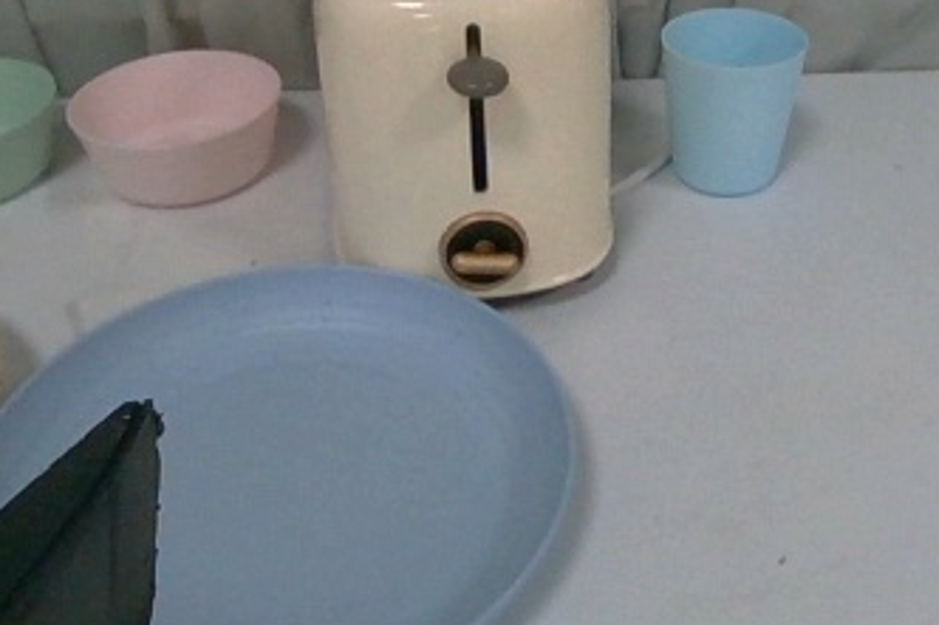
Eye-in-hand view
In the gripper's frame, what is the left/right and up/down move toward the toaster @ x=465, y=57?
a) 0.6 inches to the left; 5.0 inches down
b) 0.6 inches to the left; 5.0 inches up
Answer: a
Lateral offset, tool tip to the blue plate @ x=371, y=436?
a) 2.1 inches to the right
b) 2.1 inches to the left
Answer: b
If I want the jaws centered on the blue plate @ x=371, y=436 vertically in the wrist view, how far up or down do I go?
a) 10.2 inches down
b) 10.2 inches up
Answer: a
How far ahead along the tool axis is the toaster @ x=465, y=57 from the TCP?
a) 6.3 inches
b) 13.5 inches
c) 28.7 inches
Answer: b
